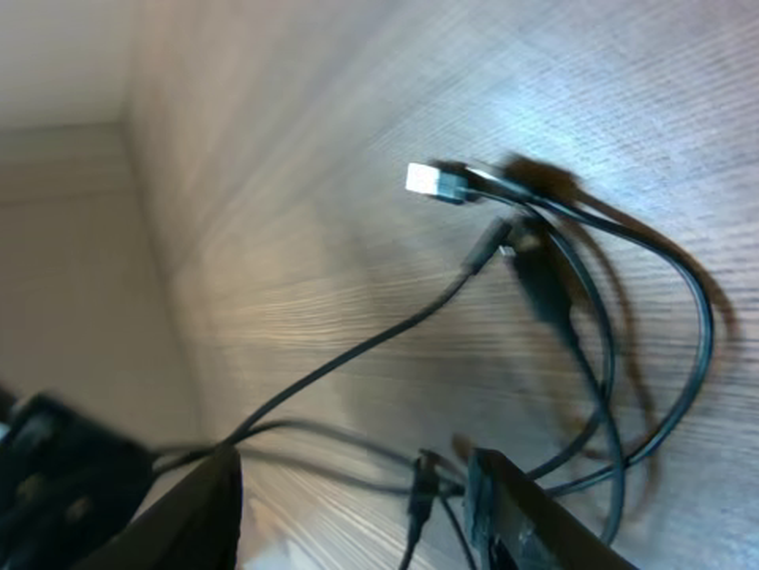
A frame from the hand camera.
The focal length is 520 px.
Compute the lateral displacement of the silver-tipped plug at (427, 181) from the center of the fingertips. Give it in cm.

3 cm to the right

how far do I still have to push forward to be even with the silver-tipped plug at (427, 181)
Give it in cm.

roughly 15 cm

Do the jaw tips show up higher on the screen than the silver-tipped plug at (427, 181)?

no

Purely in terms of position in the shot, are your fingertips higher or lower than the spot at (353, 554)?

higher

